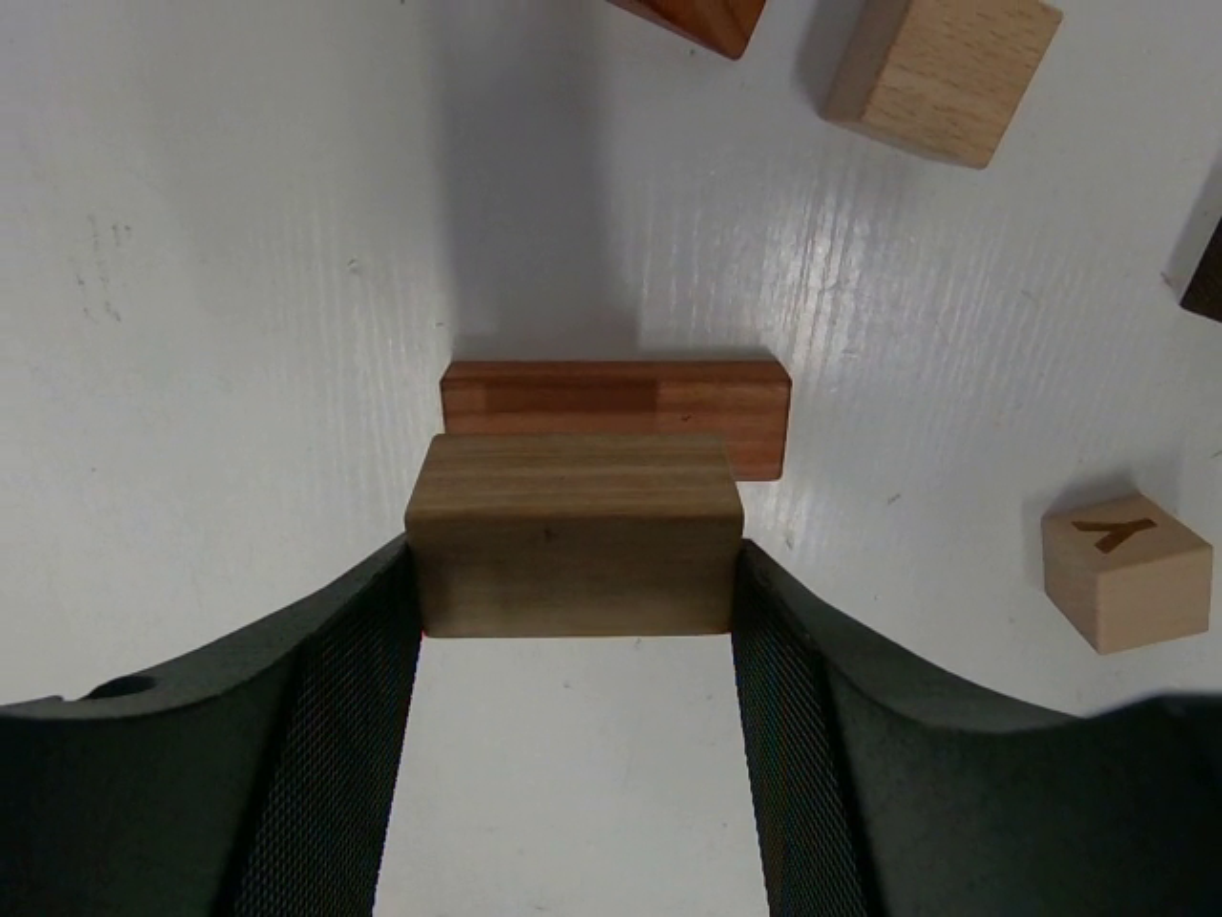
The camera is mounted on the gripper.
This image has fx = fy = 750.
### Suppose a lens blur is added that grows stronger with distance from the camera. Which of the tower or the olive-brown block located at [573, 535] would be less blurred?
The olive-brown block

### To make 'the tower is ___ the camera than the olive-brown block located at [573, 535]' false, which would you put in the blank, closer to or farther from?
Closer to

